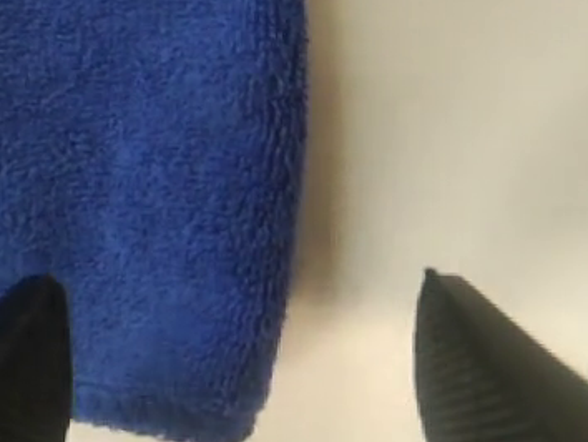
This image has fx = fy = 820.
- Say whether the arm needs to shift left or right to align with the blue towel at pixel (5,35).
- The blue towel at pixel (5,35)? left.
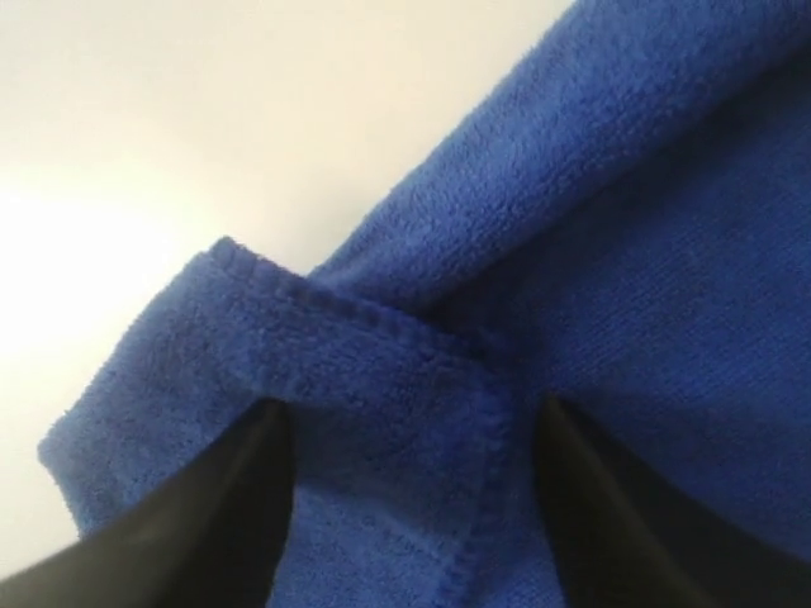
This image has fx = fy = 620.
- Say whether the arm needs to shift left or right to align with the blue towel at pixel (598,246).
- The blue towel at pixel (598,246)? right.
